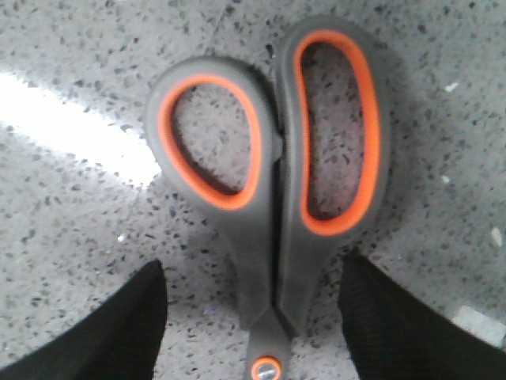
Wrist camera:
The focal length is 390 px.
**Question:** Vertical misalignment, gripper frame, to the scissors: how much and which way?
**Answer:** Shift 0.5 centimetres up to line up.

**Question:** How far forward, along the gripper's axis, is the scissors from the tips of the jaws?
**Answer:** Looks like 1.6 centimetres.

